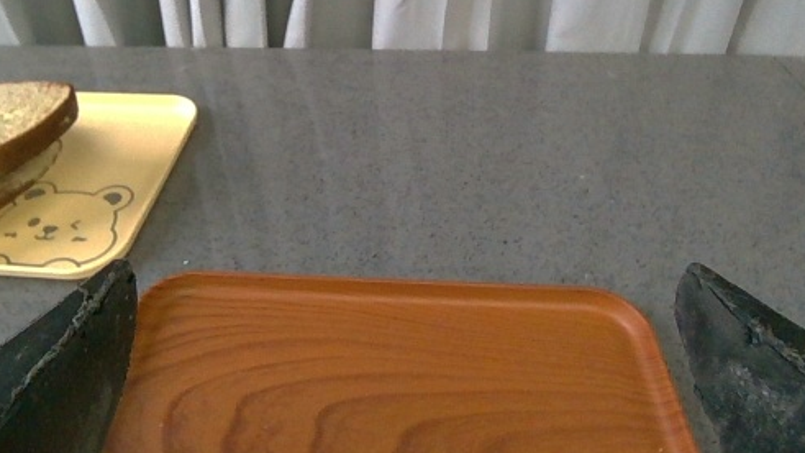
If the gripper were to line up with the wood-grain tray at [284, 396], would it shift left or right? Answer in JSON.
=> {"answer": "left"}
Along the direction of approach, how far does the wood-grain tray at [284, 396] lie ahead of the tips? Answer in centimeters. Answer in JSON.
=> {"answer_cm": 15.7}
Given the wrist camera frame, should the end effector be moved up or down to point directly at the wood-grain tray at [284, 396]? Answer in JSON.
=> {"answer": "down"}
